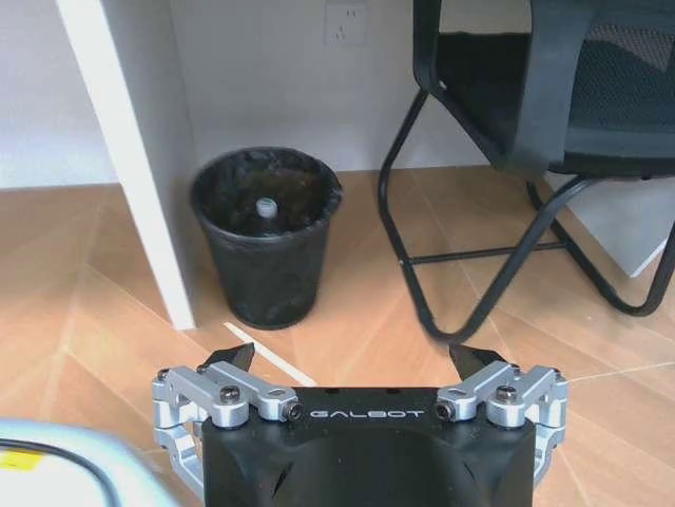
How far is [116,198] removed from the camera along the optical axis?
3.533 ft

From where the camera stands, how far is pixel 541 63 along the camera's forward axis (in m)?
0.445

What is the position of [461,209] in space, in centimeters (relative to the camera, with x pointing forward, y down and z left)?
(113.1, -12.9, -35.3)

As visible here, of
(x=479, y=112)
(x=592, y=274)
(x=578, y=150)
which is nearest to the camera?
(x=578, y=150)

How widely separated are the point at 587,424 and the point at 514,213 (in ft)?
1.932

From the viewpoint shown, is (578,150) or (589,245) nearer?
(578,150)

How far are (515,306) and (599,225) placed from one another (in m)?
0.395

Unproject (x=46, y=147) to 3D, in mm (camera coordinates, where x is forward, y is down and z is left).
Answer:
(1009, -269, 705)

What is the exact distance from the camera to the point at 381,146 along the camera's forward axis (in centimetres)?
116.4

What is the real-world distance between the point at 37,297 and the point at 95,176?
0.387 m

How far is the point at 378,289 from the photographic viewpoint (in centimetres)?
91.3

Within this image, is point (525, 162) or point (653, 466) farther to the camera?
point (653, 466)

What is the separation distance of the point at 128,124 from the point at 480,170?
1.025m

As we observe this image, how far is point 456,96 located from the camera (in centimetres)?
62.8

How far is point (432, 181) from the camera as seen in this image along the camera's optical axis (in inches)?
47.83

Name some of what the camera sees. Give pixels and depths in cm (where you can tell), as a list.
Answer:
- black chair (538, 138): 49.3 cm
- wooden floor (96, 306): 83.5 cm
- black waste bin (266, 236)

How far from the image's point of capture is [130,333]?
796mm

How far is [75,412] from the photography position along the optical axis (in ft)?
2.211
